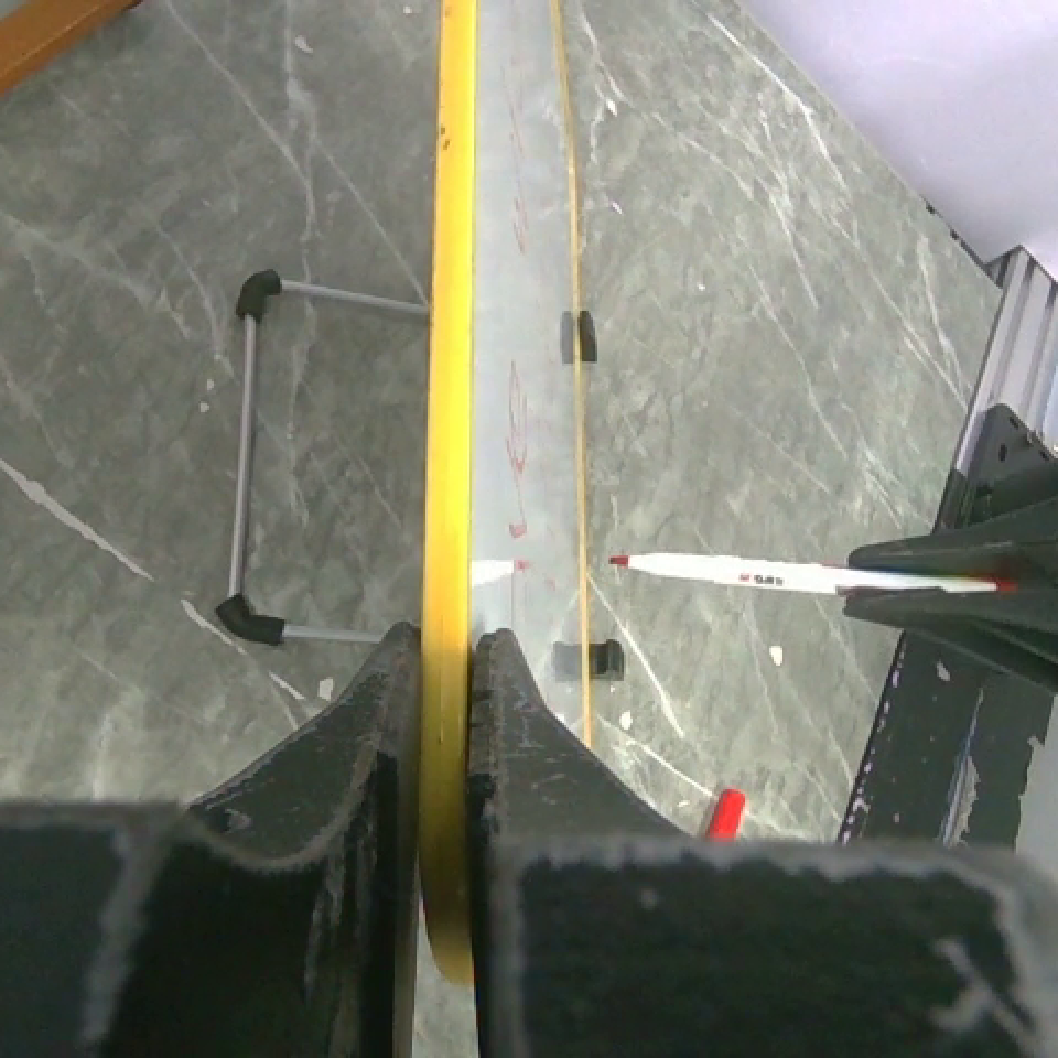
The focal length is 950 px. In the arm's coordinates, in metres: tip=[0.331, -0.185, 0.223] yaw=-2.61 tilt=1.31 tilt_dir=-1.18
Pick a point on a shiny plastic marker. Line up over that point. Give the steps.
Shiny plastic marker: pixel (818, 578)
Where the gripper would land: (179, 793)
Error right in the picture ≈ 0.178 m
Error up in the picture ≈ 0.069 m
Picture right, in the arm's axes = (cos(yaw), sin(yaw)) = (cos(-2.61), sin(-2.61)) = (-0.862, -0.507)
Picture up, in the arm's axes = (-sin(yaw), cos(yaw)) = (0.507, -0.862)
Move = error right × picture right + error up × picture up = 0.178 × (-0.862, -0.507) + 0.069 × (0.507, -0.862) = (-0.118, -0.150) m
New position = tip + move = (0.331, -0.185) + (-0.118, -0.150) = (0.213, -0.335) m
Distance to move = √((-0.118)² + (-0.150)²) = 0.191 m
Lined up to begin with (within 0.02 m)? 0.191 ≥ 0.02, so no
